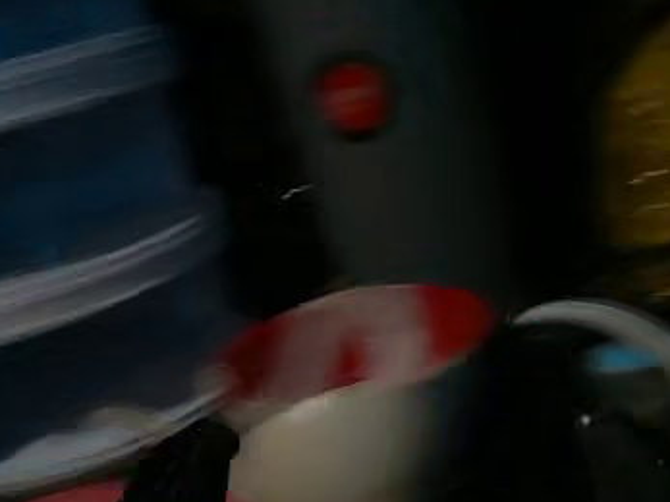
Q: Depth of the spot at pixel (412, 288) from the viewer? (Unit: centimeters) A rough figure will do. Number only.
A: 41
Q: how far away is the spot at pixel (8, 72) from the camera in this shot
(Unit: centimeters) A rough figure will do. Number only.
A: 40
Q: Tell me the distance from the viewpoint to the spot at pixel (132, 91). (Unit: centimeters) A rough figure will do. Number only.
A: 44
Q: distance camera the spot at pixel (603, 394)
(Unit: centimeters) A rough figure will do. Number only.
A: 45
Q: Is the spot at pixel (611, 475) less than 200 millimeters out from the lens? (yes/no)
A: yes
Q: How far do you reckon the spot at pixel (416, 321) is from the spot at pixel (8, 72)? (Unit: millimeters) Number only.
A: 237
